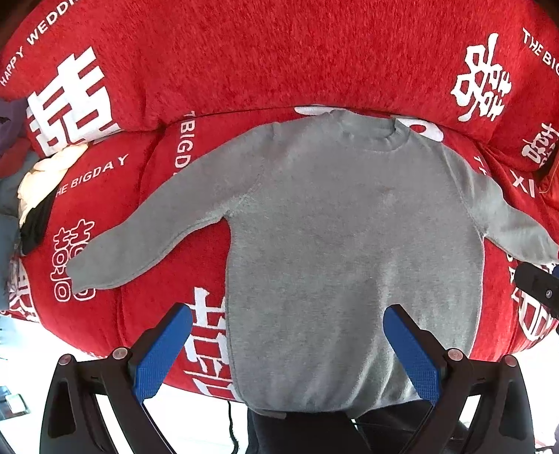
The surface at (376, 392) — depth? Relative to the camera, the surface at (376, 392) sits at a depth of 23.7 cm.
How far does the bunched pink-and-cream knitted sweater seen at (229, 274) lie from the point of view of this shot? The camera can't see the bunched pink-and-cream knitted sweater from here.
which one is more distant the red sofa cover seen at (284, 53) or the surface at (325, 431) Between the red sofa cover seen at (284, 53) and the surface at (325, 431), the one lying at greater depth is the red sofa cover seen at (284, 53).
Is a small grey sweater in the frame? yep
